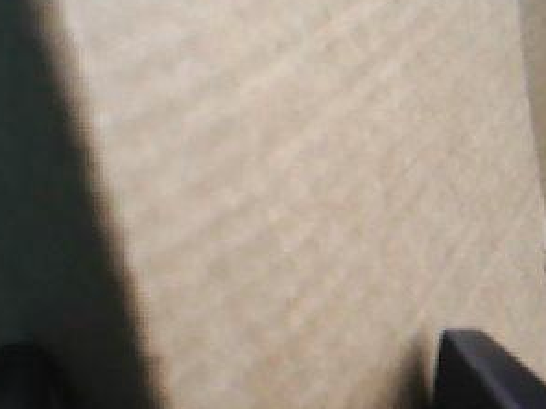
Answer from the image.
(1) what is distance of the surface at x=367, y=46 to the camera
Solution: 117 millimetres or so.
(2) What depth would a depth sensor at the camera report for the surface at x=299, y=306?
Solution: It's roughly 104 millimetres from the lens.
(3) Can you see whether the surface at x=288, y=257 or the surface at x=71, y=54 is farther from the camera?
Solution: The surface at x=288, y=257, by depth.
